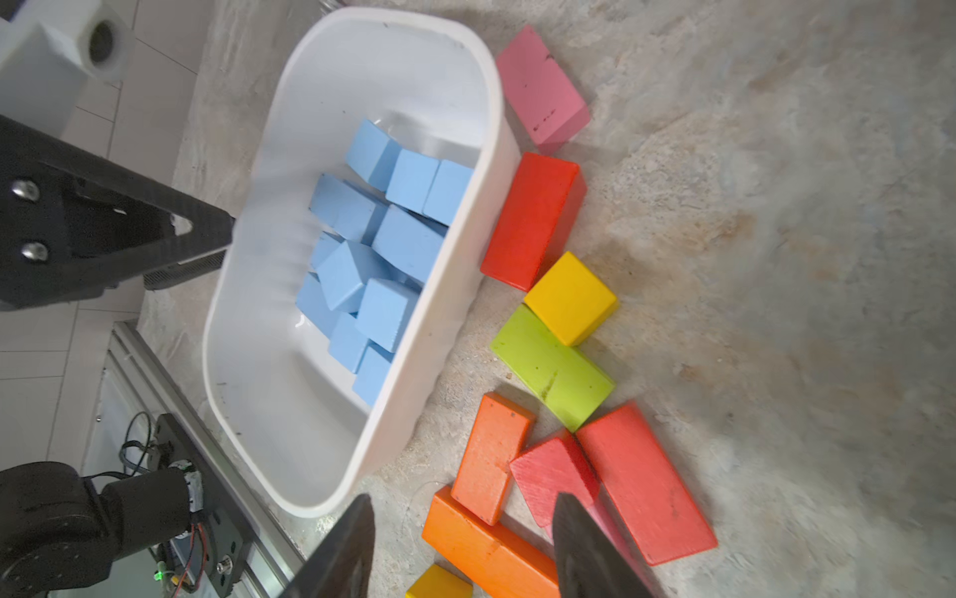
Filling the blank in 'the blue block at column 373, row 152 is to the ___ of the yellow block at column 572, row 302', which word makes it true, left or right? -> Left
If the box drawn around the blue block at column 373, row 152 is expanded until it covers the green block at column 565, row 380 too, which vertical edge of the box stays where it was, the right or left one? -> Left
